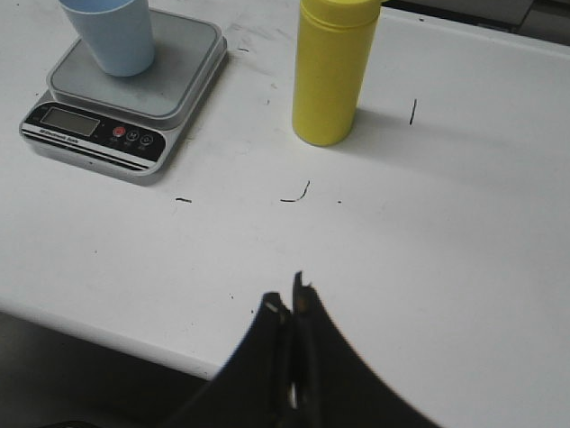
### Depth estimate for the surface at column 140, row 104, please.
42.6 cm

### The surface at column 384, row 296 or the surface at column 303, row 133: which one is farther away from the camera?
the surface at column 303, row 133

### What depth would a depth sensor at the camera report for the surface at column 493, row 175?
44.9 cm

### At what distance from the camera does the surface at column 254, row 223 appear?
41.2 cm

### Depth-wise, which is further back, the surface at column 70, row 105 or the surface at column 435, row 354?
the surface at column 70, row 105

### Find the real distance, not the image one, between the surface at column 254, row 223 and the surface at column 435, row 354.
18.8 cm

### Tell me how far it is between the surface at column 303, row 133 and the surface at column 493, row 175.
19.5 cm

